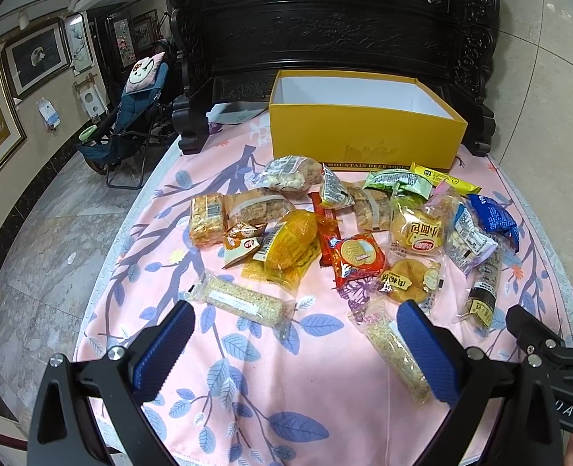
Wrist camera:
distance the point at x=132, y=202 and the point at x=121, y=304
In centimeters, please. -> Around 156.0 cm.
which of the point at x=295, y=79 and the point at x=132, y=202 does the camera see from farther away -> The point at x=132, y=202.
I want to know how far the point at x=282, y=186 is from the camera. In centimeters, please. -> Around 33.3 cm.
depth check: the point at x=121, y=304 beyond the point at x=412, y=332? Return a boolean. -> True
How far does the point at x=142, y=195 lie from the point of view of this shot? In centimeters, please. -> Around 41.1 cm.
